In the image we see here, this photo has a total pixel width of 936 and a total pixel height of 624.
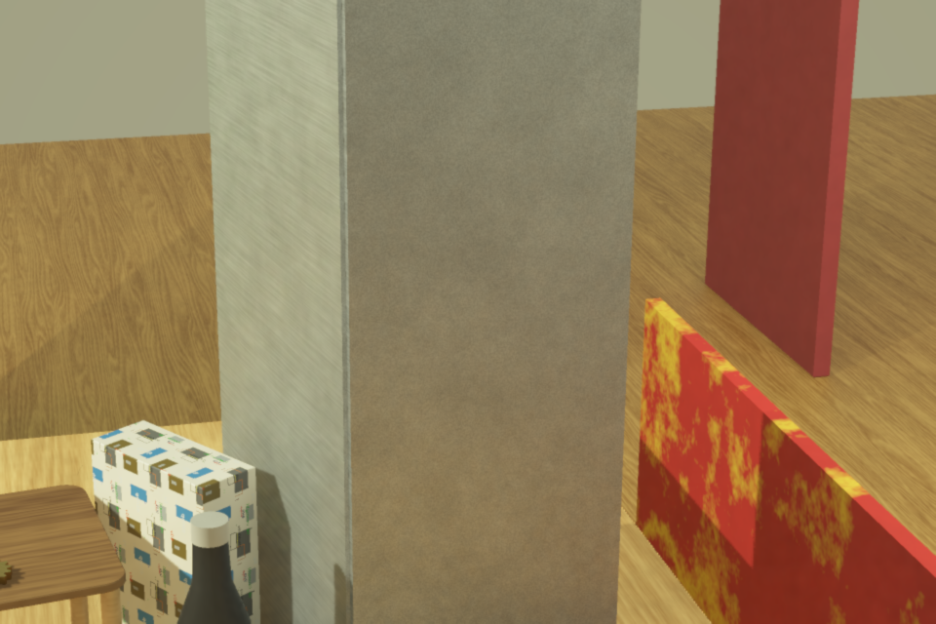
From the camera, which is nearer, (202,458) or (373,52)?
(373,52)

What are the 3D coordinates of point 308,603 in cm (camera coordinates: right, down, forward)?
(-13.6, 24.9, 159.3)

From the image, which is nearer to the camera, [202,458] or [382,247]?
[382,247]

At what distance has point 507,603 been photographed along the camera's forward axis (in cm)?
156.5

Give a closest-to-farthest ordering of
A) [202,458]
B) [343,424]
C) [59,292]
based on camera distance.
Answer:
[343,424] → [202,458] → [59,292]

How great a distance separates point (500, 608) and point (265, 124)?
448 mm

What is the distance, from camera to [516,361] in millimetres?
1493

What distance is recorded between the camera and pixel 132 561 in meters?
1.681

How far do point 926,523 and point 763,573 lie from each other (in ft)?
4.894

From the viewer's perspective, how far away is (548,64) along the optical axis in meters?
1.422

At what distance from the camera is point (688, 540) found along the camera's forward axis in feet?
7.424

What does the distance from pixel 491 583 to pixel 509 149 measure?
0.371 metres

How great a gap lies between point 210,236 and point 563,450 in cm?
361.2

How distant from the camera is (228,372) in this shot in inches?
67.57

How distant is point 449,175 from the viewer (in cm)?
141.5

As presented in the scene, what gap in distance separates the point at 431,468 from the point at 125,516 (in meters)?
0.336

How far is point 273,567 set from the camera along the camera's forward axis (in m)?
1.672

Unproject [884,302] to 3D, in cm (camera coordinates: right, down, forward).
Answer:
(102.6, -2.3, 458.7)

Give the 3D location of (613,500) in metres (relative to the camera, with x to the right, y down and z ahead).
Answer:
(0.124, 0.160, 1.580)

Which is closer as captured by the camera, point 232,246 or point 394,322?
point 394,322

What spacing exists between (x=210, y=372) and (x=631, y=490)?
3.481 feet

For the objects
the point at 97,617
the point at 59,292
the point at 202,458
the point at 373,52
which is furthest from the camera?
the point at 59,292

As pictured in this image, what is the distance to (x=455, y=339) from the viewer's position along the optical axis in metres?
1.463
